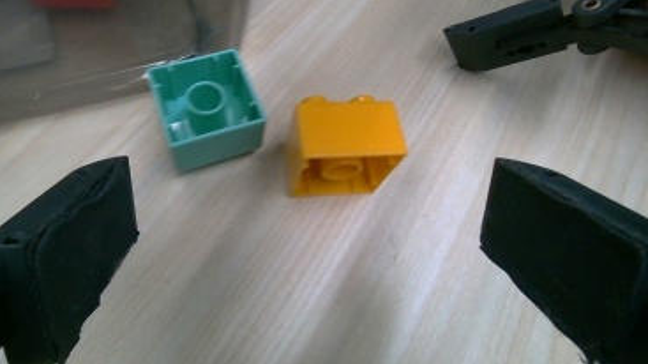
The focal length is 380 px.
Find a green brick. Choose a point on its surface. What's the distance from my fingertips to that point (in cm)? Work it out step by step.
Where the fingertips would meet: pixel (305, 179), depth ≈ 11.4 cm
Green brick: pixel (203, 119), depth ≈ 12.6 cm
Ahead = object depth − fingertip depth = 12.6 − 11.4 = 1.2 cm
Right of the fingertips ≈ -3.2 cm
Down from the fingertips ≈ -1.9 cm
Straight-line distance = √(ahead² + right² + down²) = √(1.2² + (-3.2)² + (-1.9)²) = 3.9 cm
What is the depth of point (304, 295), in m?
0.12
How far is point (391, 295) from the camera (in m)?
0.12
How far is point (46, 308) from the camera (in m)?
0.06
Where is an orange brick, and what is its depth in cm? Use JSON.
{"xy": [345, 144], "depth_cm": 11.3}
